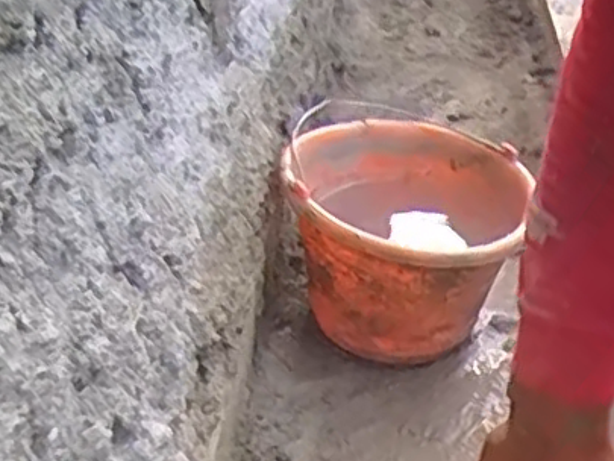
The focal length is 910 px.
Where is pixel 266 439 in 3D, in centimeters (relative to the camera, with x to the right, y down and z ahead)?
(-3.3, 17.0, 74.2)

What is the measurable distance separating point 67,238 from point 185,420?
0.620 feet

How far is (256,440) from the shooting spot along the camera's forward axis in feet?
2.418

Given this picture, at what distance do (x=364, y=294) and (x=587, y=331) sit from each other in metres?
0.333

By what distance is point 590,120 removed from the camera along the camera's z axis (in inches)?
17.75

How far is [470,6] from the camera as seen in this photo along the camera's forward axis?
1585 millimetres

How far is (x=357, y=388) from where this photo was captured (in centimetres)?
81.1

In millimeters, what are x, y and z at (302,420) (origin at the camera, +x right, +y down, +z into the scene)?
(-4, 161, 769)

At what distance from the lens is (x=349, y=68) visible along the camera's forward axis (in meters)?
1.308

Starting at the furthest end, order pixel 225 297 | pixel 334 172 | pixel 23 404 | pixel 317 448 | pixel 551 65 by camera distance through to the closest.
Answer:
pixel 551 65, pixel 334 172, pixel 317 448, pixel 225 297, pixel 23 404

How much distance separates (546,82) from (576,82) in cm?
95.3

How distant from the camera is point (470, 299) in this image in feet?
2.643

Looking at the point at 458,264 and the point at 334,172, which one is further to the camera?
the point at 334,172

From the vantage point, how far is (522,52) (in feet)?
4.699

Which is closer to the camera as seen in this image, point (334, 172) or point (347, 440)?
point (347, 440)

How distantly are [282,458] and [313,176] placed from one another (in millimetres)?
274

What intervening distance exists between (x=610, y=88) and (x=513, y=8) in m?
1.165

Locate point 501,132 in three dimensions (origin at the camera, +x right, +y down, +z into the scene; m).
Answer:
(0.271, -0.137, 1.266)

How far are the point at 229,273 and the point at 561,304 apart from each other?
0.269 m

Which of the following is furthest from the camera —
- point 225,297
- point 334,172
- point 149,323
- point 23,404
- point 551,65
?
point 551,65

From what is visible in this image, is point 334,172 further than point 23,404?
Yes

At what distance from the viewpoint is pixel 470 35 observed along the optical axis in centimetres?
149.5

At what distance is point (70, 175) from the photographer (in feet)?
1.425
